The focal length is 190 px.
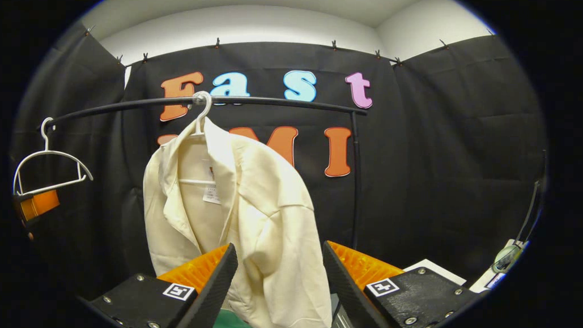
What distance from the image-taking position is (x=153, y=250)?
0.946 ft

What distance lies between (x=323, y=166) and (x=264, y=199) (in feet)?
2.510

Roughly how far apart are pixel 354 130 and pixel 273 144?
0.526 metres

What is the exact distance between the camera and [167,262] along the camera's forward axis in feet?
0.947

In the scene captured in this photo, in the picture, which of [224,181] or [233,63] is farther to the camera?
[233,63]

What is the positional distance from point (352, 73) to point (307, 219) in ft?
3.775

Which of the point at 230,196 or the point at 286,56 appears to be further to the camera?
the point at 286,56

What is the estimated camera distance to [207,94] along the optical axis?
0.974 ft

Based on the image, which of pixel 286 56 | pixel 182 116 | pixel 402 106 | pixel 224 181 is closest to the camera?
pixel 224 181

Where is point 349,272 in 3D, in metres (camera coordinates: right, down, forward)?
(0.038, 0.076, 0.089)

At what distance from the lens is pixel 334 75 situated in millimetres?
993

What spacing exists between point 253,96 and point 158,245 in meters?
0.914

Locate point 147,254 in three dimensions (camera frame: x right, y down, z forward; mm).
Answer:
(-866, 637, 689)

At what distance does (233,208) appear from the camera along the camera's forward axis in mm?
266

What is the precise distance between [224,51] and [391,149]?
4.342 ft

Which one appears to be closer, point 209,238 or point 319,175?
point 209,238

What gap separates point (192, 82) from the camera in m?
0.857

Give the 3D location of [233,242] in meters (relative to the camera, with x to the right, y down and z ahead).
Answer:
(-0.095, 0.150, 0.264)

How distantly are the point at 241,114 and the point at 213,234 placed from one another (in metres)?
0.771

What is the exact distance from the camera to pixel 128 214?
2.228ft

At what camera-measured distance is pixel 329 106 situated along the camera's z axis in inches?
17.65

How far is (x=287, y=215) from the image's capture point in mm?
251

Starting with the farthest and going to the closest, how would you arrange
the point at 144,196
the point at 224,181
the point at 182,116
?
the point at 182,116 → the point at 144,196 → the point at 224,181
